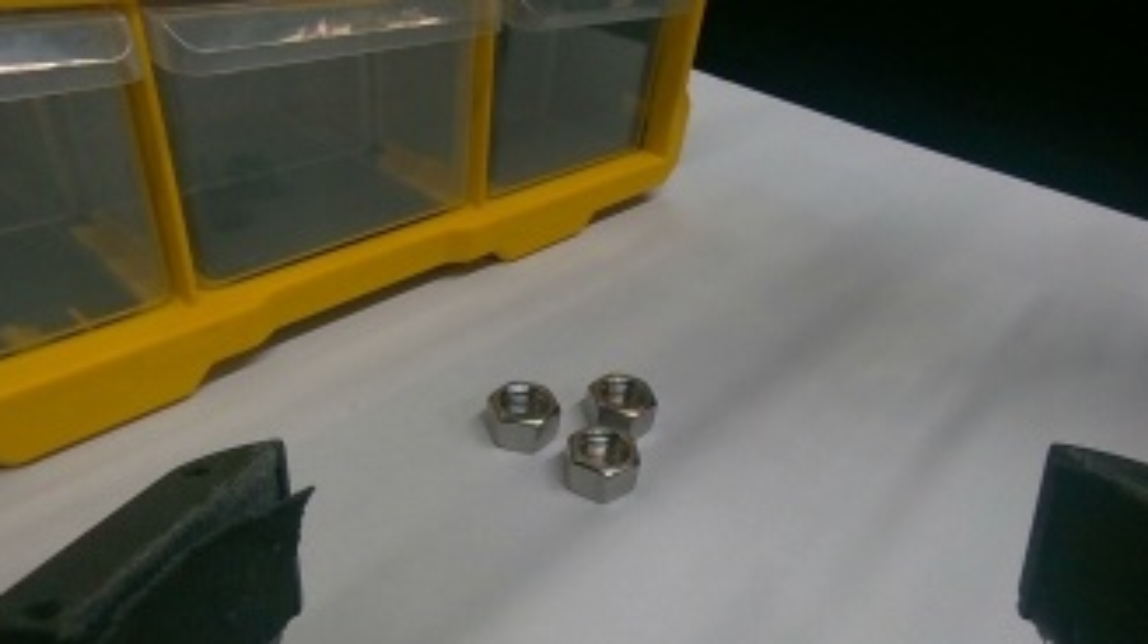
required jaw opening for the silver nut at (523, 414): 2.3 cm
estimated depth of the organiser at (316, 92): 23.1 cm
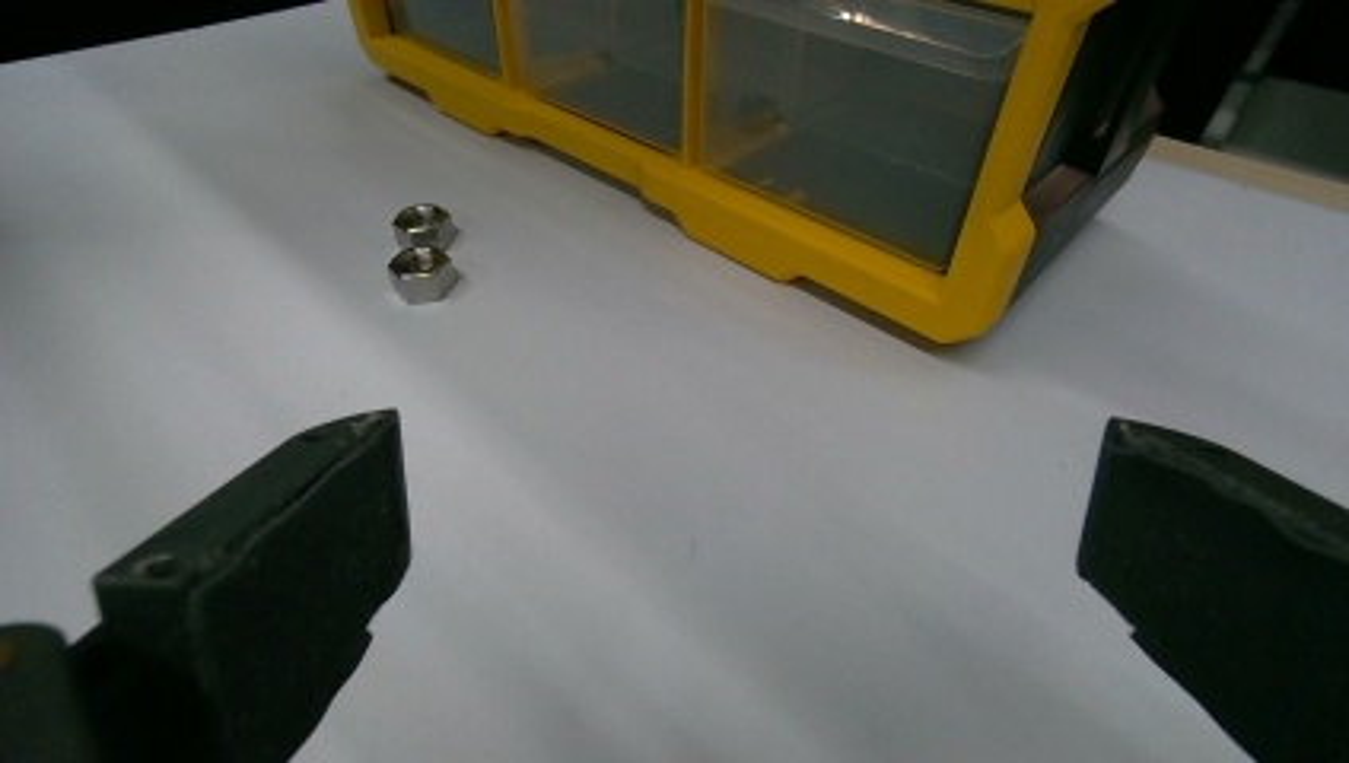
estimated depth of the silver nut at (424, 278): 25.5 cm
